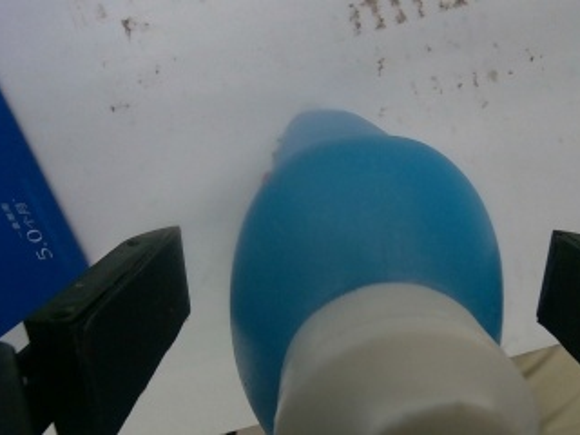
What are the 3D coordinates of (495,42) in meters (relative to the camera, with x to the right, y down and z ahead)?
(0.109, -0.093, 0.199)

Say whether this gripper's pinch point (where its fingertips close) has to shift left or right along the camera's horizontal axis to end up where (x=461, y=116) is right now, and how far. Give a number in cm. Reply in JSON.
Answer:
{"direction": "right", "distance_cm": 7.5}

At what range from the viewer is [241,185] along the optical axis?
222mm

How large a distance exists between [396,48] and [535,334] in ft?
0.662

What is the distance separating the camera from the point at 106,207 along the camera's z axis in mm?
227

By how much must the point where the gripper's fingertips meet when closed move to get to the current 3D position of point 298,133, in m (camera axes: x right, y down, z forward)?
(-0.015, -0.052, 0.093)

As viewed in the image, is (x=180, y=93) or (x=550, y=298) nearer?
(x=550, y=298)

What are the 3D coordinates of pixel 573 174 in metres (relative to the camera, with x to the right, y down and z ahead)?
(0.166, -0.025, 0.216)

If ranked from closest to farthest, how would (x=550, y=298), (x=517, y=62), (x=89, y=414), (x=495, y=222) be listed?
(x=89, y=414), (x=550, y=298), (x=517, y=62), (x=495, y=222)

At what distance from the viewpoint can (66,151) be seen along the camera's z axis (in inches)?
8.62

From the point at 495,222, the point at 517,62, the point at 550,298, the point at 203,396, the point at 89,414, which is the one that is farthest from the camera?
the point at 203,396

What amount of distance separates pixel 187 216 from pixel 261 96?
78 millimetres

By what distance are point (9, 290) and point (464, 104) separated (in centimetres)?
23.9

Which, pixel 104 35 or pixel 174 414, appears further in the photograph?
pixel 174 414

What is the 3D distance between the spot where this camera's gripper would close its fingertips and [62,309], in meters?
0.073

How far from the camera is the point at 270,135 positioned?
0.214 metres

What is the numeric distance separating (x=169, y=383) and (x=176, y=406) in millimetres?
19

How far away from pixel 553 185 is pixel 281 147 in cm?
16.0

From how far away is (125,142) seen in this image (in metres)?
0.217

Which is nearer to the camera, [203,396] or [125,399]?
[125,399]

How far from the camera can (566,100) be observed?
8.08 inches

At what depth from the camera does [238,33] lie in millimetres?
201

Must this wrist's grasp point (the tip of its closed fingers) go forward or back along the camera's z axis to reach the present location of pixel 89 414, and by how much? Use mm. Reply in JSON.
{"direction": "back", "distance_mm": 47}

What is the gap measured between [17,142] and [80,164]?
3.0 centimetres

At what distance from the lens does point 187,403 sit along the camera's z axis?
0.262 metres

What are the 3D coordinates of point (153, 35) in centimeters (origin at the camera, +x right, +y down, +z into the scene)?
(-6.8, -9.1, 20.2)

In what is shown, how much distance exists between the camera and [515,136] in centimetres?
21.1
